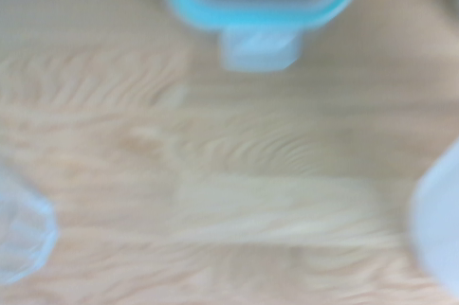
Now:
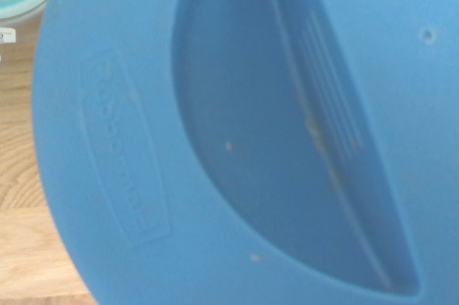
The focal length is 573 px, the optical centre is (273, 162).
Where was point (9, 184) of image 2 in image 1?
[272, 155]
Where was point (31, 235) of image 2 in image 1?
[287, 197]
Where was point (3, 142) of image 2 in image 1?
[267, 123]
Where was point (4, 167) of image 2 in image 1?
[267, 142]
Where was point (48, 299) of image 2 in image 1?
[298, 248]
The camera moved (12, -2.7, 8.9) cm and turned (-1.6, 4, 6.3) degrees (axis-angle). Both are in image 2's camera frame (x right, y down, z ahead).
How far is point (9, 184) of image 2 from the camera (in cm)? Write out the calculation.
Match in image 1: (272, 155)
Lens distortion: small
Without the rotation = (272, 155) rotated by (1.6, -4, -6.3) degrees = (230, 141)
Disparity in x = 230 - 9 = 221 px
Pixels from centre = 230 - 273 = -43 px
Depth = (focal length * move right - pixels from centre * move ahead) / disparity = (573 * 12 - (-43) * 8.9) / 221 = (6876 - (-382.7)) / 221 = 7258.7 / 221 = 32.8 cm
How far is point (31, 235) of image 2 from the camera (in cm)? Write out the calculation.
Match in image 1: (287, 197)
Lens distortion: small
Without the rotation = (287, 197) rotated by (1.6, -4, -6.3) degrees = (250, 181)
Disparity in x = 250 - 31 = 219 px
Pixels from centre = 250 - 273 = -23 px
Depth = (focal length * move right - pixels from centre * move ahead) / disparity = (573 * 12 - (-23) * 8.9) / 219 = (6876 - (-204.7)) / 219 = 7080.7 / 219 = 32.3 cm
